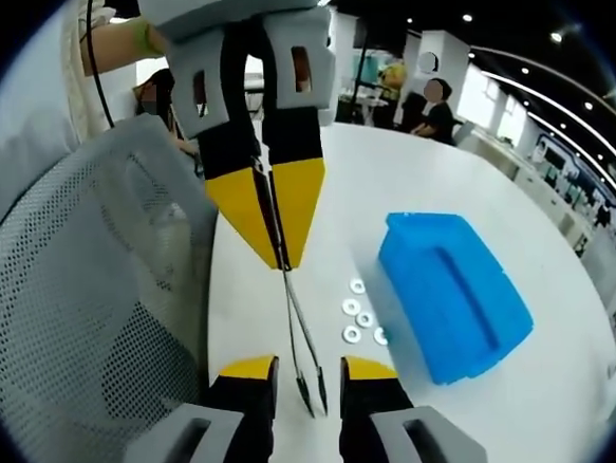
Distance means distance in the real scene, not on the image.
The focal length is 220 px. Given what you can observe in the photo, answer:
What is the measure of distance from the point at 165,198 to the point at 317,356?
22.3cm

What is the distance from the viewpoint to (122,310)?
13.4 centimetres

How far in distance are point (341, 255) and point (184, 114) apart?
19.8 centimetres

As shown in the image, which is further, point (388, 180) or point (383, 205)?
point (388, 180)

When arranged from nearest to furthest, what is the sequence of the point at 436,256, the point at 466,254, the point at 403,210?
1. the point at 466,254
2. the point at 436,256
3. the point at 403,210

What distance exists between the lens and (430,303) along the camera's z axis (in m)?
0.15

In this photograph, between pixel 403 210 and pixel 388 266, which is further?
pixel 403 210

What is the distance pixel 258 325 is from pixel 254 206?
0.390 feet

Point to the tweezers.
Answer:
[304, 329]

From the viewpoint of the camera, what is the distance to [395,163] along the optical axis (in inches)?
18.59

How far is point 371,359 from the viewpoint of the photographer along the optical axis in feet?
0.50

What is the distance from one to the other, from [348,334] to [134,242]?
0.22 meters

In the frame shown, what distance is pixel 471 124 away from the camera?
145.3 centimetres

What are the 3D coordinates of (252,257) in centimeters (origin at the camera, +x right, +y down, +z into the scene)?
(-5.7, 2.6, 22.0)

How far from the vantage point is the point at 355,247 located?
246 mm

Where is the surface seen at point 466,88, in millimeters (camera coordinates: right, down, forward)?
(3344, -3158, 3120)

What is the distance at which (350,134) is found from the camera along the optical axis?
1.952 ft

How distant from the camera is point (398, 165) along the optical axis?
0.47m
